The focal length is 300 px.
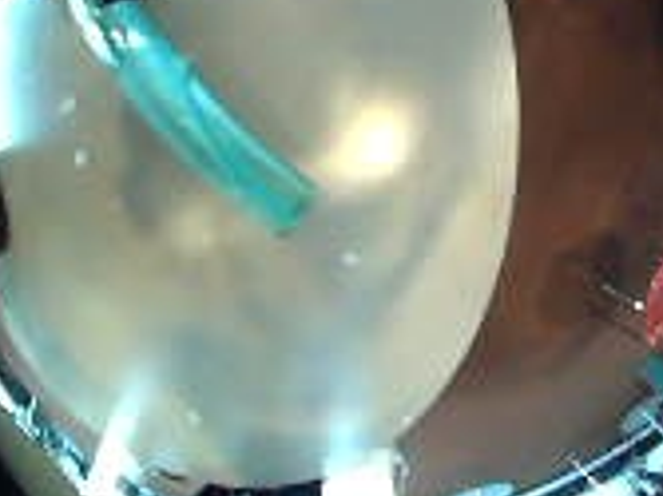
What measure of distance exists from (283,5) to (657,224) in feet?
5.71

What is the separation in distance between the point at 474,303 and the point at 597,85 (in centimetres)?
113.2

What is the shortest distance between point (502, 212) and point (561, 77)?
3.259 feet

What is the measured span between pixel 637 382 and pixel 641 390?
211mm

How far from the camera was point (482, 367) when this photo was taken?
4.260 ft

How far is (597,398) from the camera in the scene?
1.47 metres

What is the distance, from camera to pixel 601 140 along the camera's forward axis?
762mm

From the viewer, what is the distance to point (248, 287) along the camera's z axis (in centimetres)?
22.6

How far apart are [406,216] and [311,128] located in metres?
0.08

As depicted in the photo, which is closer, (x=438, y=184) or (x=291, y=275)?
(x=438, y=184)

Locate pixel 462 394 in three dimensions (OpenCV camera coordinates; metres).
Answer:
(0.588, 0.779, 1.392)

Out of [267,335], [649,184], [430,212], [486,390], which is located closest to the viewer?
[430,212]

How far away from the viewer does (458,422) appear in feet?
4.94

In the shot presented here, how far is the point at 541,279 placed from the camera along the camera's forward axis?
41.74 inches

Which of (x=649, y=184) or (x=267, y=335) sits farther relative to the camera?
(x=649, y=184)

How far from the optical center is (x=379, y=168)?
0.18 meters

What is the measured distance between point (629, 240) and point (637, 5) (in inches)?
43.61

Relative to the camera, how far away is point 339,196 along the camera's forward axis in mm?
189

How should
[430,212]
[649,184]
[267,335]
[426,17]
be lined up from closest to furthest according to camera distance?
1. [426,17]
2. [430,212]
3. [267,335]
4. [649,184]

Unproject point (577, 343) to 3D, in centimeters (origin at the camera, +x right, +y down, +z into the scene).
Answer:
(121.4, 60.1, 122.5)

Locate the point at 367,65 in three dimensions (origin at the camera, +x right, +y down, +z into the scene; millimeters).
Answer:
(14, -104, 153)

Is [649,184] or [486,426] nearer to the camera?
[649,184]

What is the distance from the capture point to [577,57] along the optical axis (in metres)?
0.64
